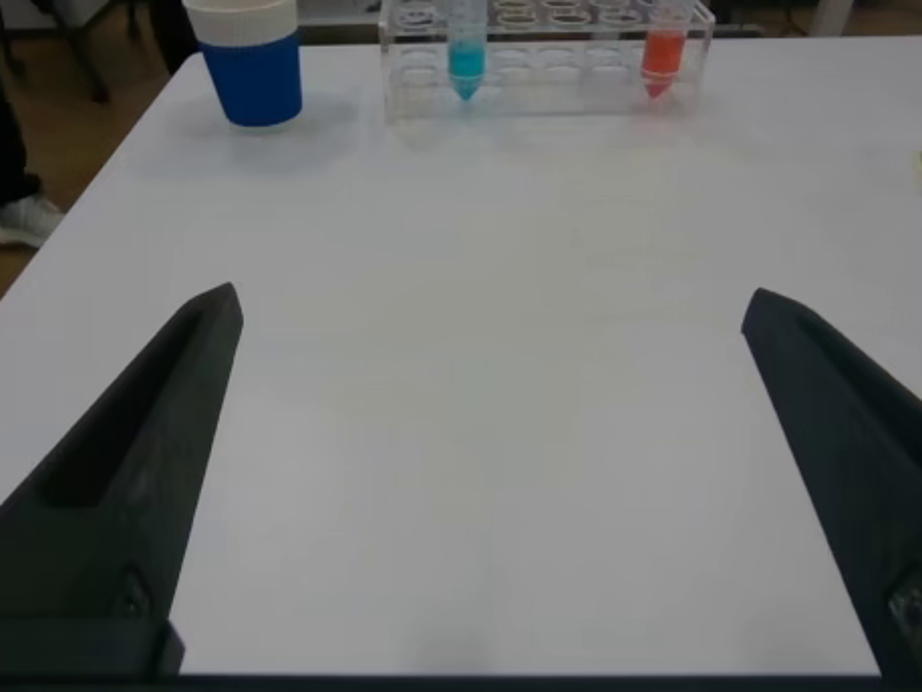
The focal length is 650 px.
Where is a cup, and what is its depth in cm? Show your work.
Pixel: (240, 11)
Edges: (204, 54), (296, 51)
Size in pixels = sqrt((296 - 204)^2 + (54 - 51)^2) = 92 px
Real size ≈ 6.3 cm
Distance from the camera = focal length * real size / size in pixels = 650 * 6.3 / 92 = 44.5 cm
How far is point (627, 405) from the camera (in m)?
0.291
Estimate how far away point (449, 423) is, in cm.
28.6
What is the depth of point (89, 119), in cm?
215.6
